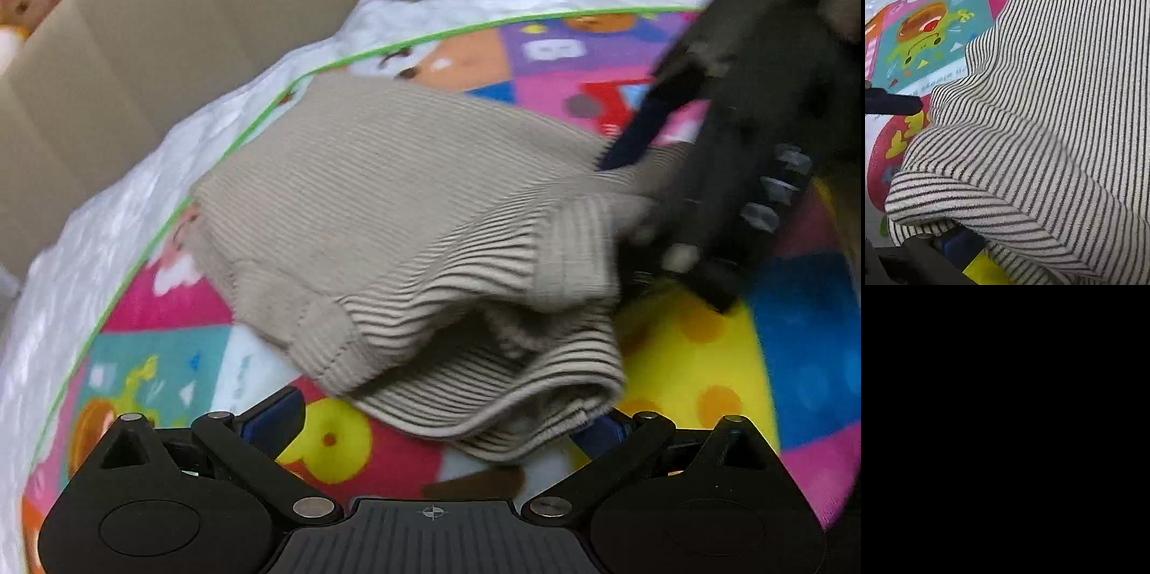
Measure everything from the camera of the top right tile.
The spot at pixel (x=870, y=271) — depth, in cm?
7.1 centimeters
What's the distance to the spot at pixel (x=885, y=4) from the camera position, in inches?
22.2 inches
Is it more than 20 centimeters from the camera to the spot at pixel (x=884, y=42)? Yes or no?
yes
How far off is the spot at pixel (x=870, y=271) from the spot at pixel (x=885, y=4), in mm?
633 millimeters
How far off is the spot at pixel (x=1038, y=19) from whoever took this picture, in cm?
20.7 centimeters
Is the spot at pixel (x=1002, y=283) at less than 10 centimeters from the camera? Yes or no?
no
